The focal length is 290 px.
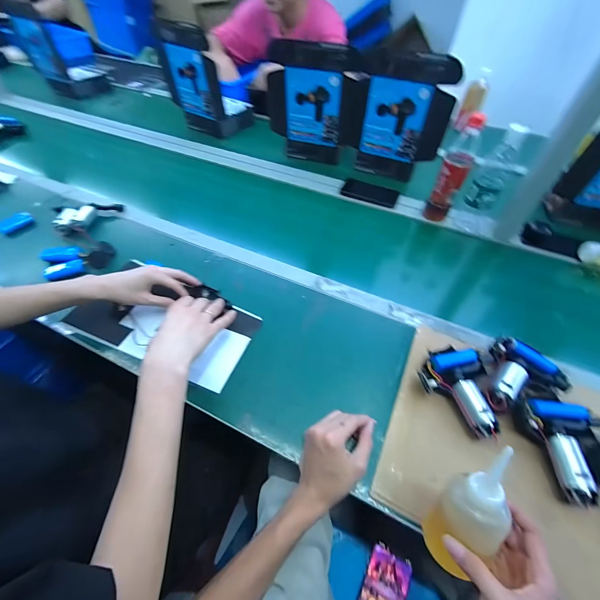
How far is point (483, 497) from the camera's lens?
0.864 feet

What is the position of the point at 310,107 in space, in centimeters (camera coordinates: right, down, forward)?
(2.9, -54.9, 81.7)

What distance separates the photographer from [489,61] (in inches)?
38.12

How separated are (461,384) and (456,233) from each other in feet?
1.542

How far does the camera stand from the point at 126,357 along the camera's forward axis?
50.9cm

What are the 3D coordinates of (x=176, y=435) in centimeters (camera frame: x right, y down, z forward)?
(-14.6, 16.0, 33.9)

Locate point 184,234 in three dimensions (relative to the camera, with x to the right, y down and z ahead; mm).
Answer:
(-304, -172, 755)

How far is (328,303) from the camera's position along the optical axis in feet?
1.885

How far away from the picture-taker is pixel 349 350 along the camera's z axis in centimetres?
54.1

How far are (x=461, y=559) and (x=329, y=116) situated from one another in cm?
95.6

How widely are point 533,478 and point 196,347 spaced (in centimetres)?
49.2

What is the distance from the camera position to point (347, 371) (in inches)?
20.86

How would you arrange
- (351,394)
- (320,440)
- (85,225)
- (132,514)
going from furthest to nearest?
(85,225) > (351,394) > (320,440) > (132,514)

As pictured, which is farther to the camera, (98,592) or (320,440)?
(320,440)

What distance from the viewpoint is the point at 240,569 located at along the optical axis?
0.318m

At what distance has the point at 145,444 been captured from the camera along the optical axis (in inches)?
12.26

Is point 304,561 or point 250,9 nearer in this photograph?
point 304,561

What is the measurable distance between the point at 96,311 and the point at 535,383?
2.556ft

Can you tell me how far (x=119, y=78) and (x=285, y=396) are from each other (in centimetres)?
176.6

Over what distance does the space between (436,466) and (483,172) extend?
611 mm

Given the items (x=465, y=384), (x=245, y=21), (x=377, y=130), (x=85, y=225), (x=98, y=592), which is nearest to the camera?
(x=98, y=592)

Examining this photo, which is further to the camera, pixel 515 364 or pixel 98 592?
pixel 515 364

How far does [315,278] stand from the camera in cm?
62.0
